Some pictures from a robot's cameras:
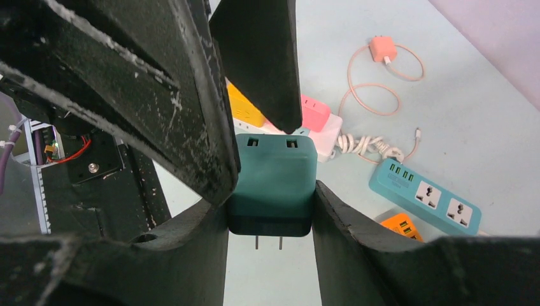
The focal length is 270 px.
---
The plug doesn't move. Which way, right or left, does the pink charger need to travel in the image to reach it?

left

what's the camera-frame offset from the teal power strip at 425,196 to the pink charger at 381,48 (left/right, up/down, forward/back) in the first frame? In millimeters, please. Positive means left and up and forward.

(13, 270, 130)

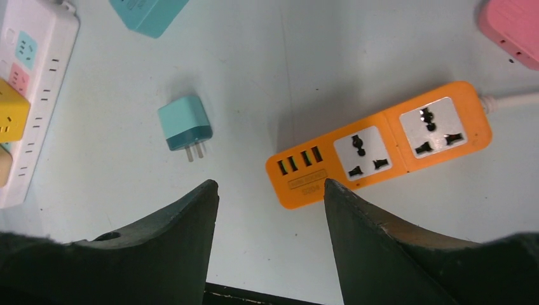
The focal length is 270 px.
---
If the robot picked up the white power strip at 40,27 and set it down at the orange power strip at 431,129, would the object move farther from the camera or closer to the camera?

closer

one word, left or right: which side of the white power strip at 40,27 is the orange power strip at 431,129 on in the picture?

right

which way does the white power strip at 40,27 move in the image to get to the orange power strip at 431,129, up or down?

down

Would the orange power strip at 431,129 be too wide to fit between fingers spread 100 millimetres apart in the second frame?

No.

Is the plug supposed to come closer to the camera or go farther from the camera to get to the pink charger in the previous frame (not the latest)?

farther

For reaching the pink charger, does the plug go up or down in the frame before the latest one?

up

